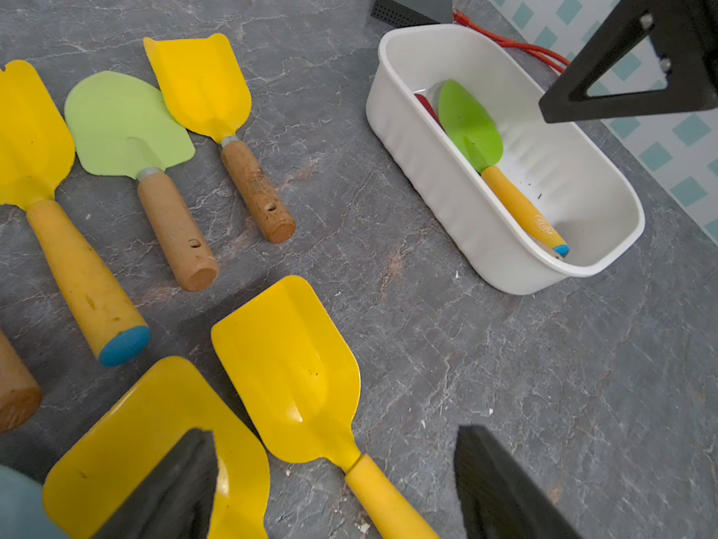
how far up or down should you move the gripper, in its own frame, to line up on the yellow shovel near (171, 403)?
63 mm down
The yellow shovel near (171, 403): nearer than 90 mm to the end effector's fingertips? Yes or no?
no
